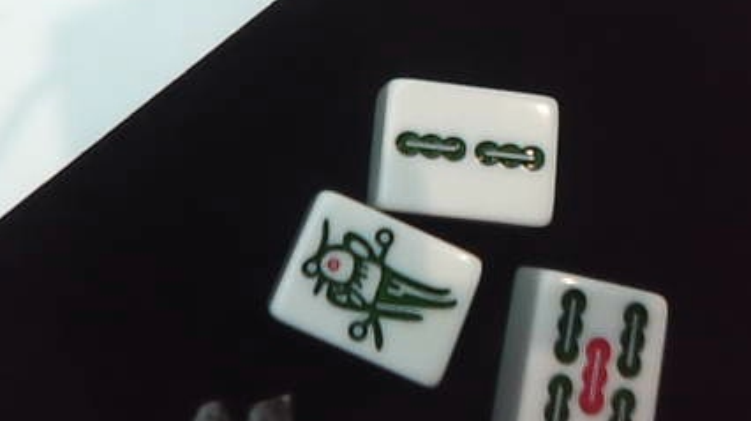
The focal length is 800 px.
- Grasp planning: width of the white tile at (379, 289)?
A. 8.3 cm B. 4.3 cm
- B
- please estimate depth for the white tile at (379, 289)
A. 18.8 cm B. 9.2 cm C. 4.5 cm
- A
